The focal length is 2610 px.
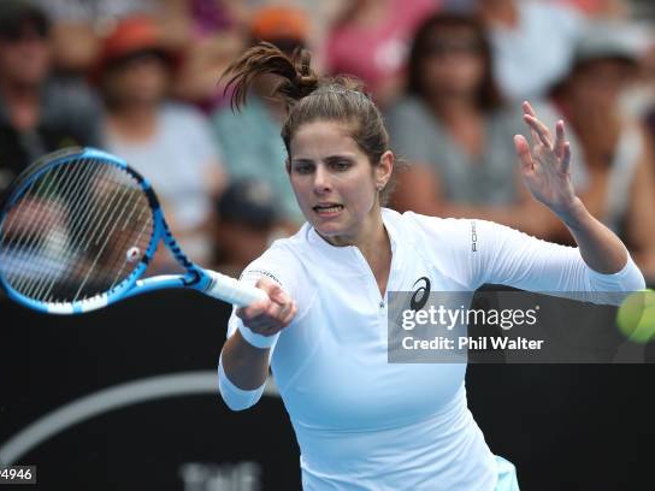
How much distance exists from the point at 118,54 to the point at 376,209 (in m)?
6.05

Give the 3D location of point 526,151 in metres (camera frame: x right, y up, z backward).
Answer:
(0.56, 0.27, -7.40)

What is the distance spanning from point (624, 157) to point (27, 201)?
587cm

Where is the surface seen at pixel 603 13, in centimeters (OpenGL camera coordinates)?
(175, 147, -1658)

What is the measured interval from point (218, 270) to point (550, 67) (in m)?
3.84

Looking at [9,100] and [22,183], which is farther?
[9,100]

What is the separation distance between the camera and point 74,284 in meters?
8.87

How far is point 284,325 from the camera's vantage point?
6.82 m

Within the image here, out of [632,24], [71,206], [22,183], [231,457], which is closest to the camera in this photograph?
[22,183]

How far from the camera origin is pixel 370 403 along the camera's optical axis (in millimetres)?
7282

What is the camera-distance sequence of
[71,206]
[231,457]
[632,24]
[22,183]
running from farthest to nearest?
[632,24] > [231,457] > [71,206] > [22,183]

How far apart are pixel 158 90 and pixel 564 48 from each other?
2798 mm

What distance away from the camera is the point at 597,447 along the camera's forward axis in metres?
10.9

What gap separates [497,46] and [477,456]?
7588mm

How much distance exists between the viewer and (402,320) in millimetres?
7516

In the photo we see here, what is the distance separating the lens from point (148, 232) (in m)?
8.37

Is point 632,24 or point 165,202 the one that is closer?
point 165,202

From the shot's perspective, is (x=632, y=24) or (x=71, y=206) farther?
(x=632, y=24)

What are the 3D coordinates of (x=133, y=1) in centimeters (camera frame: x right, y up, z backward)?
(-108, 135, -1446)

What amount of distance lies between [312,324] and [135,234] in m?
1.09

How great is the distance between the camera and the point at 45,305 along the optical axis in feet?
23.1

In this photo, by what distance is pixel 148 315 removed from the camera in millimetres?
10889

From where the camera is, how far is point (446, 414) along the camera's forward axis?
758 cm
